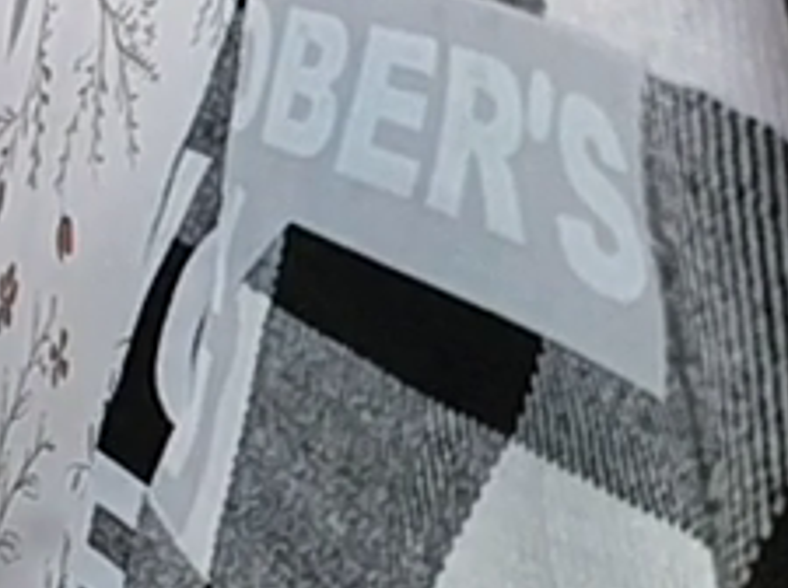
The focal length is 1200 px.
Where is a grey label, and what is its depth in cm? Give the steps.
Location: (450, 134)
Edges: (430, 280), (503, 10)
Size in the image = √((503 − 430)² + (280 − 10)²) = 280 px
True size ≈ 2.6 cm
Depth = focal length × true size ÷ size in the image = 1200 × 2.6 ÷ 280 = 11.1 cm
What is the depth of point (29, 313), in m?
0.251
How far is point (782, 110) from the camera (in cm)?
8.5
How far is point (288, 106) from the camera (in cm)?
12.5
